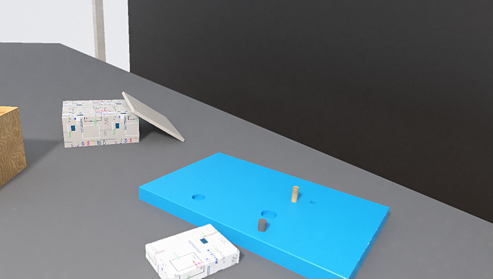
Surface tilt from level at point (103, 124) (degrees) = 90
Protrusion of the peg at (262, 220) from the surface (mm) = 8
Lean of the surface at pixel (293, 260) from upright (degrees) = 0
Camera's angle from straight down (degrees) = 71
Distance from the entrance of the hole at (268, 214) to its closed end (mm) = 4
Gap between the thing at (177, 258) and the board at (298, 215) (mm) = 4
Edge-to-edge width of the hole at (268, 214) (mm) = 14
